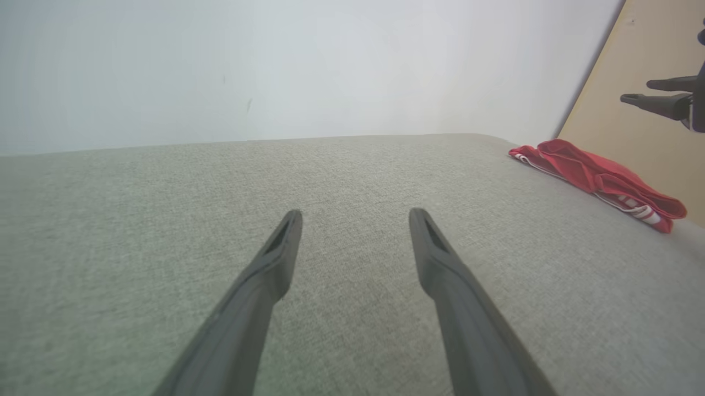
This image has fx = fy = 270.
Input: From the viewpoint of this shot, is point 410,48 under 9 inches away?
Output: No.
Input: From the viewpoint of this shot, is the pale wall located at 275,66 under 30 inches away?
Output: Yes.
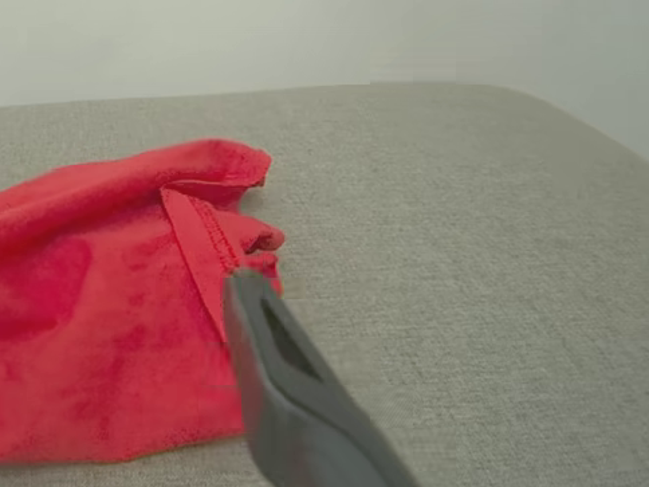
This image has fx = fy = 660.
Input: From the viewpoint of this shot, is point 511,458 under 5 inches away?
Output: No.
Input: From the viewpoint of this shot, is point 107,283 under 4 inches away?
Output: No.
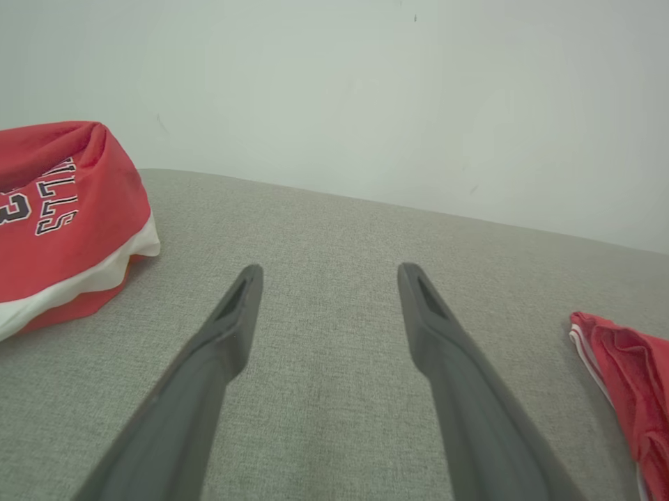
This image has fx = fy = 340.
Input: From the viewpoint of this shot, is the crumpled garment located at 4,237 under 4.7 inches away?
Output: No.
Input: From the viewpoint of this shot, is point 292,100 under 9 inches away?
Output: No.
